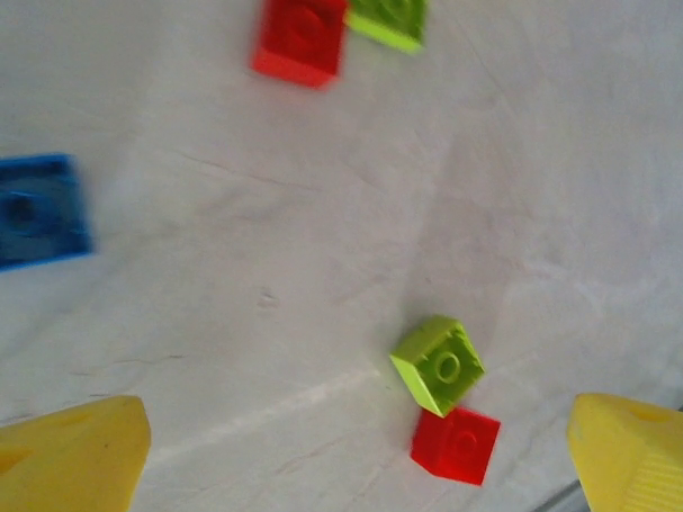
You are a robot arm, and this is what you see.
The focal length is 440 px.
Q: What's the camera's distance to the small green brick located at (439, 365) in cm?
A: It's 19.8 cm away.
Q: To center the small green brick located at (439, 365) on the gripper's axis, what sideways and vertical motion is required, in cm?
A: It's 3.8 cm right and 6.0 cm down in the gripper's frame.
